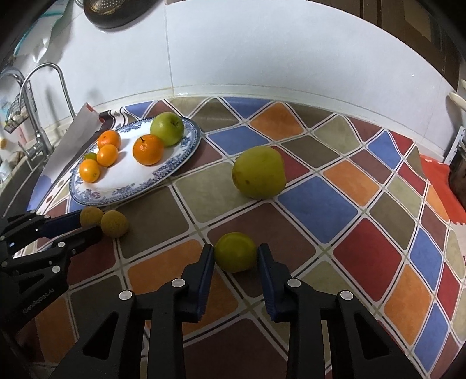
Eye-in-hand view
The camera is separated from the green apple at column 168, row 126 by two hundred ten millimetres.
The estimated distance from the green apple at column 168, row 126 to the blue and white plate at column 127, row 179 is eighty-six millimetres.
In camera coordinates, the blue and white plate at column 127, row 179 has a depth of one hundred ninety-three millimetres.
